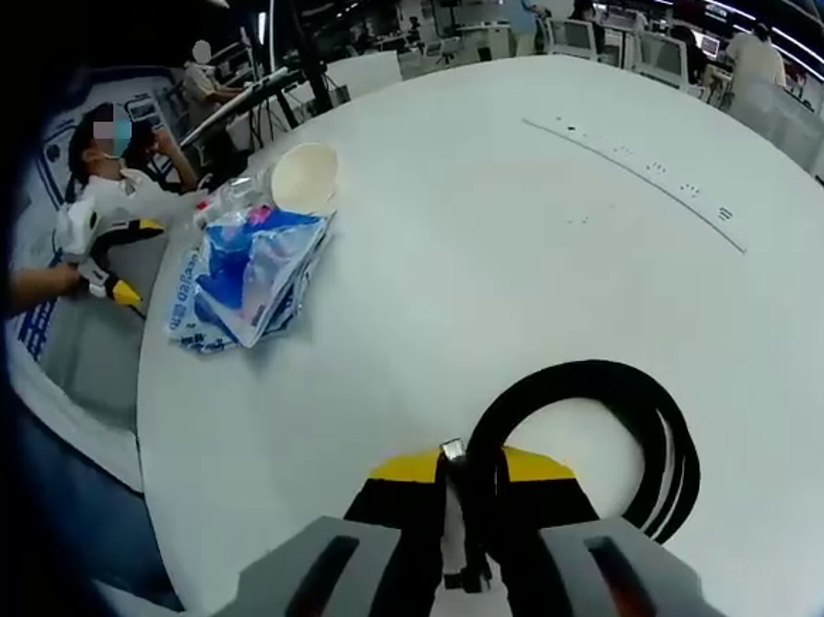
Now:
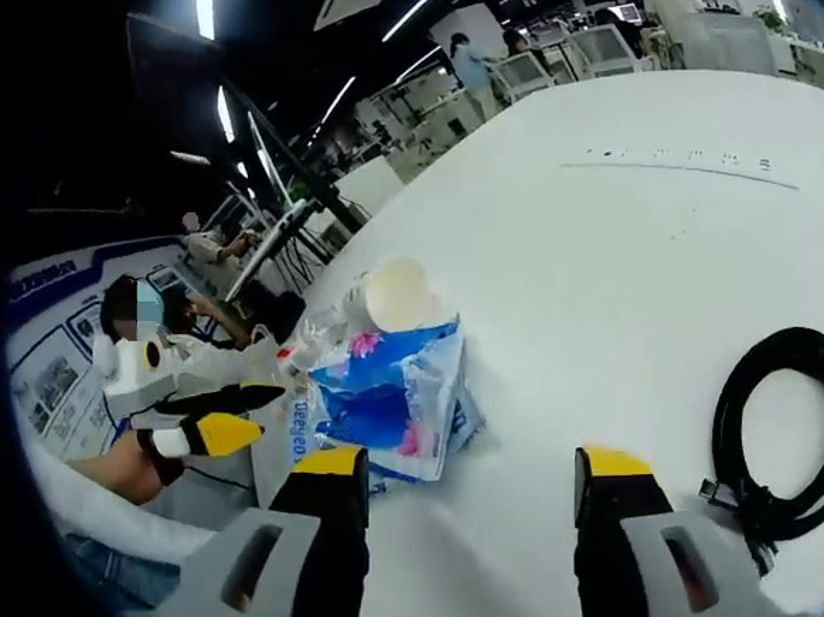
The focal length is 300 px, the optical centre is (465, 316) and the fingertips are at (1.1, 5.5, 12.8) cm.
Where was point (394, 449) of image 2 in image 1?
[236, 311]
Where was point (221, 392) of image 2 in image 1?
[128, 229]
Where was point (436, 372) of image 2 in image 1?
[282, 253]
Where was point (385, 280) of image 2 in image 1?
[298, 163]
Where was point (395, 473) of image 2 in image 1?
[229, 332]
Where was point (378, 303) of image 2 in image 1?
[285, 183]
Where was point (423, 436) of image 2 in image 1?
[252, 305]
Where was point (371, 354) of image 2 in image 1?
[258, 225]
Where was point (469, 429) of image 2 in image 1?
[289, 312]
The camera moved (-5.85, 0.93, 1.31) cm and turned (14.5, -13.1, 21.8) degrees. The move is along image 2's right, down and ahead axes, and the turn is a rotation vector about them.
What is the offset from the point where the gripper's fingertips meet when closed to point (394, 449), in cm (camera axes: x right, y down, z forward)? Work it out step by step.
In image 1: (236, 311)
Lens distortion: too large to triangulate
Depth ≈ 17.5 cm
Right of the camera ≈ -4.6 cm
Down from the camera ≈ 8.5 cm
Offset = (right, down, depth) - fingertips = (-4.6, 8.5, 17.5) - (1.1, 5.5, 12.8) = (-5.7, 3.0, 4.7) cm
Is that point where the fingertips would close? no
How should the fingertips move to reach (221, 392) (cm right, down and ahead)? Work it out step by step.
In image 1: (128, 229)
Lens distortion: too large to triangulate
Depth ≈ 21.5 cm
Right of the camera ≈ -24.0 cm
Down from the camera ≈ 7.5 cm
Offset = (right, down, depth) - fingertips = (-24.0, 7.5, 21.5) - (1.1, 5.5, 12.8) = (-25.1, 2.0, 8.7) cm
Is that point where the fingertips would close? no
